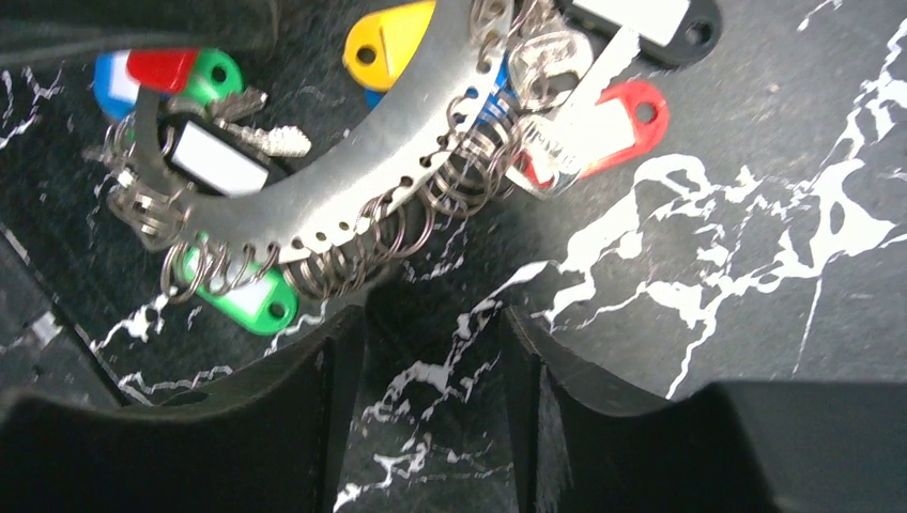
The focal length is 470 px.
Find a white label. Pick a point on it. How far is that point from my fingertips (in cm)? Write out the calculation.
Where the fingertips would meet: at (429, 316), depth ≈ 14.9 cm
White label: at (205, 155), depth ≈ 14.9 cm
Forward = object depth - fingertip depth = 14.9 - 14.9 = 0.0 cm
Right of the fingertips ≈ -7.3 cm
Down from the fingertips ≈ -5.2 cm
Total distance = √(forward² + right² + down²) = √(0.0² + (-7.3)² + (-5.2)²) = 9.0 cm
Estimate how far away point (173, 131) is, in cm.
14.9
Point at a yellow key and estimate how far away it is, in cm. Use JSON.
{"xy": [385, 34], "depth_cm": 13.5}
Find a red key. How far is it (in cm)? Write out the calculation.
Location: (158, 68)
Opposite edges: (128, 71), (190, 71)
Span in the image = 190 - 128 = 62 px
Physical span ≈ 1.8 cm
Distance from the camera = focal length × physical span / span in the image = 470 × 1.8 / 62 = 13.6 cm
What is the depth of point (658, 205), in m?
0.142
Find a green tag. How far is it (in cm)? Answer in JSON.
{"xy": [215, 77], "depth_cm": 15.0}
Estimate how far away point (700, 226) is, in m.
0.141
